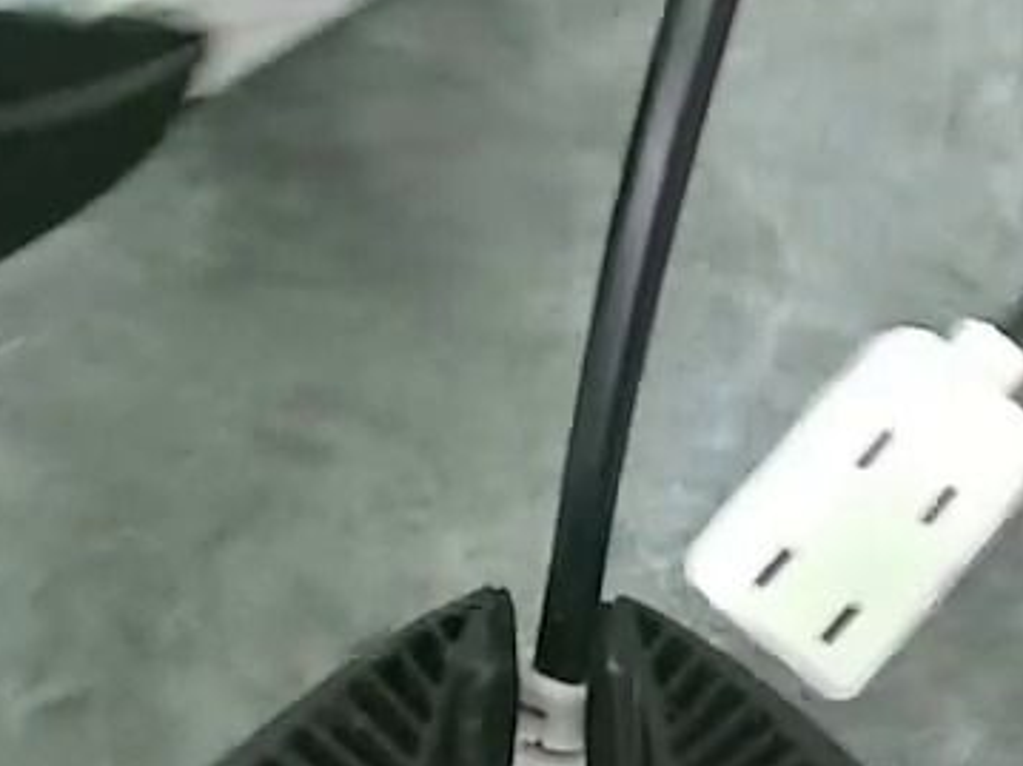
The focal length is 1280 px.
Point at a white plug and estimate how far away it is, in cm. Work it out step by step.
Location: (842, 542)
Opposite edges: (756, 642), (1010, 346)
Size in the image = √((1010 − 756)² + (642 − 346)²) = 390 px
Actual size ≈ 5.7 cm
Depth = focal length × actual size ÷ size in the image = 1280 × 5.7 ÷ 390 = 18.7 cm
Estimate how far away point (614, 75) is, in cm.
19.8
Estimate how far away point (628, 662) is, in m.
0.119
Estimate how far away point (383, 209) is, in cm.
19.8
